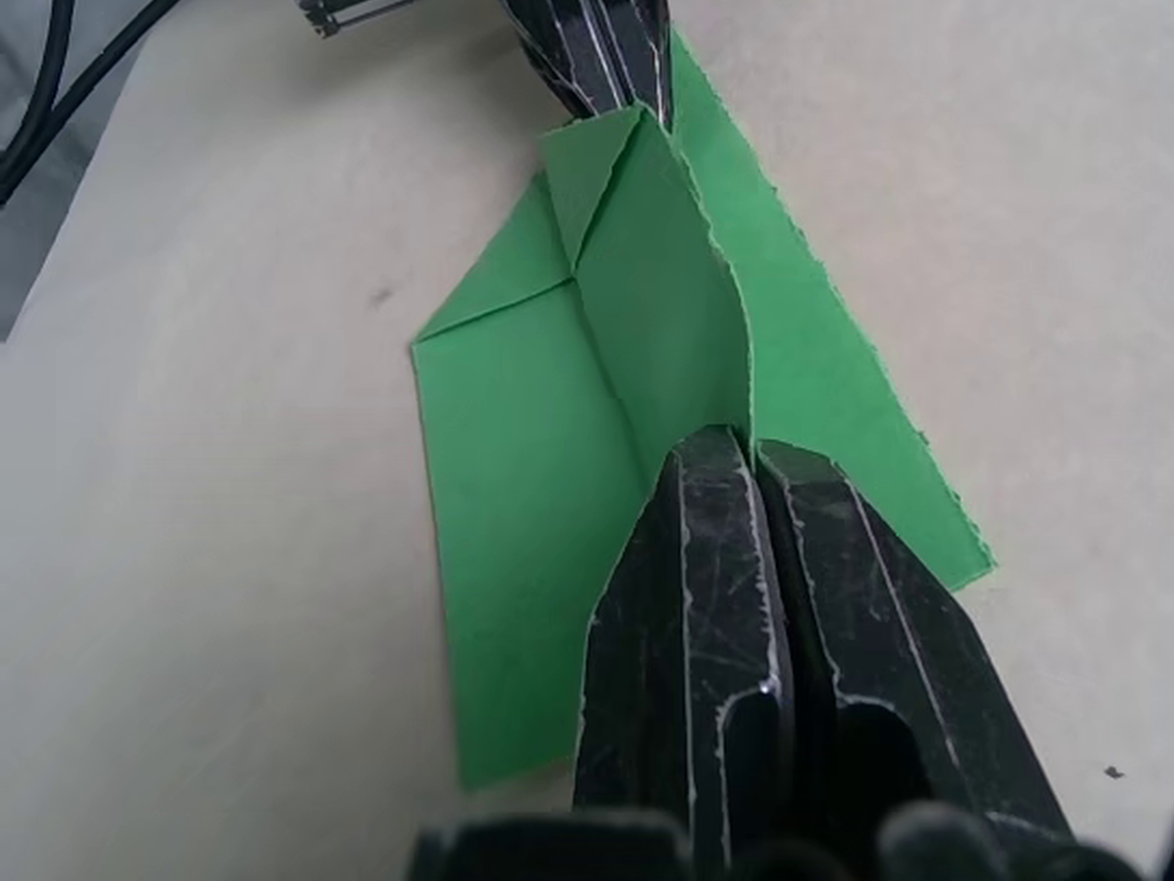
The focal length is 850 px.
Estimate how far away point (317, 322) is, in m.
0.171
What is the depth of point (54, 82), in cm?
25.1
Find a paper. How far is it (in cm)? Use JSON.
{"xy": [543, 386], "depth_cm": 14.4}
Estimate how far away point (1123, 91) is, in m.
0.145
